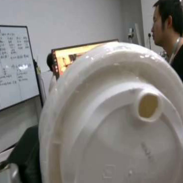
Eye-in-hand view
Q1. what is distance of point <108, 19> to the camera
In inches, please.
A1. It's about 210 inches away.

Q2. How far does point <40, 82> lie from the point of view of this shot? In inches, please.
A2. 117 inches, roughly.

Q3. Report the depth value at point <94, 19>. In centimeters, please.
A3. Roughly 464 centimeters.

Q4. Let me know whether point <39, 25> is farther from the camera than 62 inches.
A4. Yes.

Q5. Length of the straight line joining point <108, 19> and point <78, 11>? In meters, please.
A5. ~1.59 meters

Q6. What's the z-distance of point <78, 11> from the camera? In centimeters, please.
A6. Approximately 404 centimeters.

